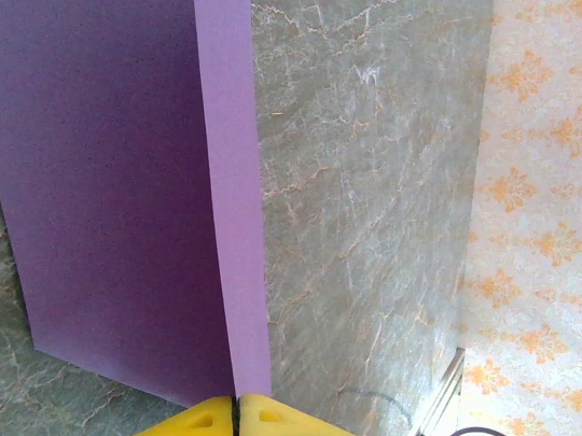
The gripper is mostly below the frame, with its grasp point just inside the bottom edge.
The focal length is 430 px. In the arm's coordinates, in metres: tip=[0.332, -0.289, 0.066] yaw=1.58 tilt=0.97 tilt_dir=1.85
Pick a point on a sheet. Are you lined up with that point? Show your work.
Sheet: pixel (118, 183)
Where the gripper would land if lowered vertically: (103, 357)
Gap right in the image ≈ -0.016 m, ignoring height (the point only appears right of the landing spot because of the viewpoint)
Gap up in the image ≈ 0.051 m
Image right, in the arm's axes = (cos(yaw), sin(yaw)) = (cos(1.58), sin(1.58)) = (-0.009, 1.000)
Image up, in the arm's axes = (-sin(yaw), cos(yaw)) = (-1.000, -0.009)
Move = gap right · image right + gap up · image up = -0.016 · (-0.009, 1.000) + 0.051 · (-1.000, -0.009) = (-0.051, -0.016) m
Goal = tip + move = (0.332, -0.289) + (-0.051, -0.016) = (0.281, -0.305) m
Distance to move = √((-0.051)² + (-0.016)²) = 0.053 m
Lined up (within 0.02 m)? 0.053 ≥ 0.02, so no
